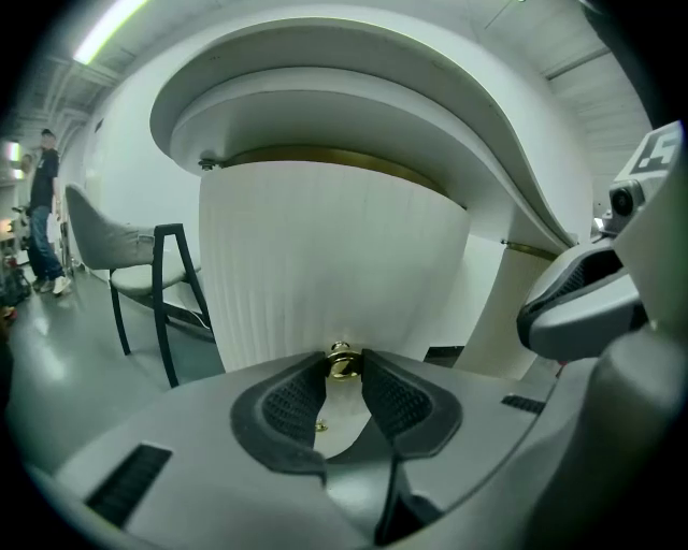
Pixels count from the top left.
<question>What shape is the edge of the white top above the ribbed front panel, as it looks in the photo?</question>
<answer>Curved, like an arch</answer>
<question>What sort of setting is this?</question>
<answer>It is an indoor room with white walls and a smooth grey-green floor.</answer>
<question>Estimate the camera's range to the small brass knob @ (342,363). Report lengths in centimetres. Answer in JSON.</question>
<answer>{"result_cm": 10.7}</answer>
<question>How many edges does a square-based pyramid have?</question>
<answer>Eight</answer>
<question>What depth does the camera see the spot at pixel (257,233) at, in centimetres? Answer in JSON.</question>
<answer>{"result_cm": 10.1}</answer>
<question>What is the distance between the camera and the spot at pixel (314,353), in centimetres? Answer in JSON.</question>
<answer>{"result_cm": 10.8}</answer>
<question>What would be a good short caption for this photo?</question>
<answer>Robot gripper at a white cabinet's knob</answer>
